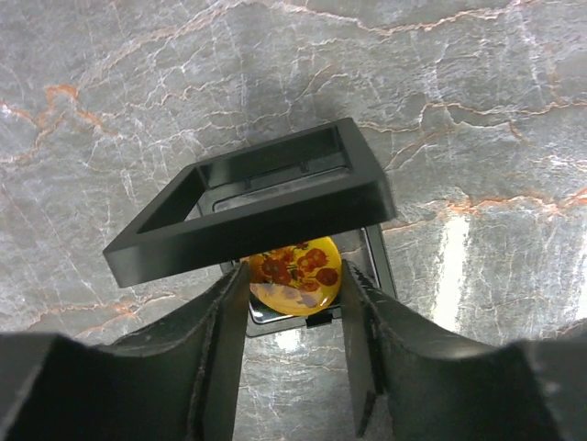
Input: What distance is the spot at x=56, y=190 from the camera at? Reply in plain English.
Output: 16.1 cm from the camera.
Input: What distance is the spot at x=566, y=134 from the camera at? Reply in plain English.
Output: 13.7 cm from the camera.
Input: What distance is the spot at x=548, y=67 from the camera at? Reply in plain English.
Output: 13.2 cm from the camera.
